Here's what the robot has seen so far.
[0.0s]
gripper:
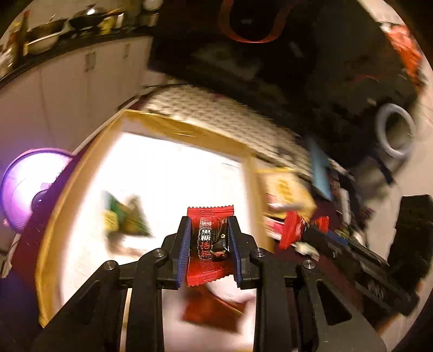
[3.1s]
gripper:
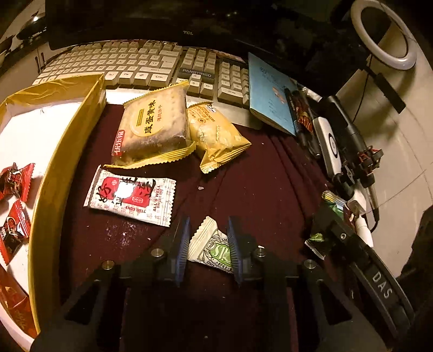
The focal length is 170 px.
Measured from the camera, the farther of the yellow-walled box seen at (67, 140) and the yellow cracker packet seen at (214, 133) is the yellow cracker packet.
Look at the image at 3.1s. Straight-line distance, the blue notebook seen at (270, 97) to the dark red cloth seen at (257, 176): 13.0 cm.
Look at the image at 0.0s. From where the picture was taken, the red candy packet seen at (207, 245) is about 11.2 cm away.
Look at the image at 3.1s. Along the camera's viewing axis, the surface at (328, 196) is 13.1 cm out.
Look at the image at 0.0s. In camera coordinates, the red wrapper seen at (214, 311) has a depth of 12.7 cm.
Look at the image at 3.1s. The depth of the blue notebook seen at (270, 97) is 21.5 cm.
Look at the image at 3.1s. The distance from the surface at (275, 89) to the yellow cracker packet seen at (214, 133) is 17.2 cm.
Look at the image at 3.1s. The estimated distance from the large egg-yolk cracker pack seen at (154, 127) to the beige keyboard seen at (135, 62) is 16.0 cm.
